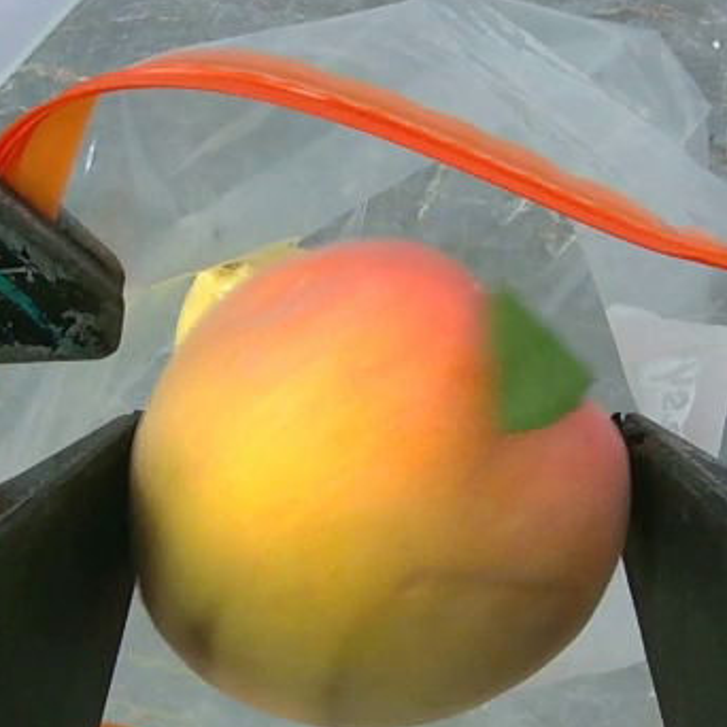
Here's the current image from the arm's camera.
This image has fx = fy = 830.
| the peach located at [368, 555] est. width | 7 cm |
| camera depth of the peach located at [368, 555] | 11 cm |
